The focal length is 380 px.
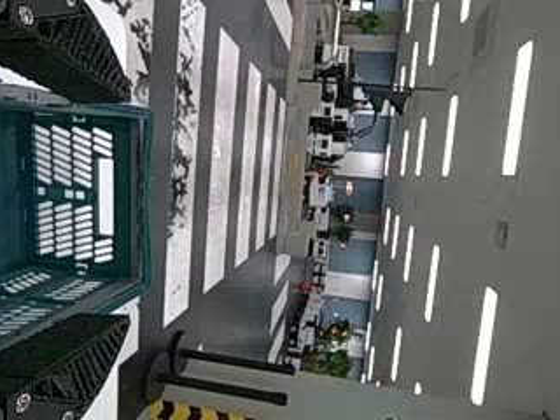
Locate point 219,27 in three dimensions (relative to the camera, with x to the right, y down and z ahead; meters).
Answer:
(-0.489, -1.482, 3.036)

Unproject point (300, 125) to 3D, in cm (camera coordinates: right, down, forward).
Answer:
(38.4, -164.5, 735.2)

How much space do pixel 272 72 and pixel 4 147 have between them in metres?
4.963

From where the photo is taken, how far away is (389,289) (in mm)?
10742

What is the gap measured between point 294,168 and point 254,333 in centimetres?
316.5

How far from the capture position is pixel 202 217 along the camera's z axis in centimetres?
308.0

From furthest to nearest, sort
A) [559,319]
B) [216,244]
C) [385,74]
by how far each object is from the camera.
[385,74] → [216,244] → [559,319]

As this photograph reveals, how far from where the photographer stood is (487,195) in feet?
14.229

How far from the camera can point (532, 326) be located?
10.085 ft

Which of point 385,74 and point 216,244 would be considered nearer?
point 216,244

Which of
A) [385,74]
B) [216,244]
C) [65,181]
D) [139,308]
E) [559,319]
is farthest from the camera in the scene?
[385,74]

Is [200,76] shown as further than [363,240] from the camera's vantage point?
No

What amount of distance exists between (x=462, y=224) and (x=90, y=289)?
212.86 inches

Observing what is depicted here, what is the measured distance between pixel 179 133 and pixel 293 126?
14.963ft

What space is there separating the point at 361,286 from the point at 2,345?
1532.2 centimetres

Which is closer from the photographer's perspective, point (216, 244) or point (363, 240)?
point (216, 244)

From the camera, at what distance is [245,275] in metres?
4.779

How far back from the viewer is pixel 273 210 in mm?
6234

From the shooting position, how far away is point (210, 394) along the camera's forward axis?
2618 mm

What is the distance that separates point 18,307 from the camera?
343 millimetres

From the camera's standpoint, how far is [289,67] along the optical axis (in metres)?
6.239

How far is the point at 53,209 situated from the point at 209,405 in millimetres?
2459

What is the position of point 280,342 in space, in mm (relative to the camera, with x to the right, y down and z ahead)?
(14, 3039, 8732)
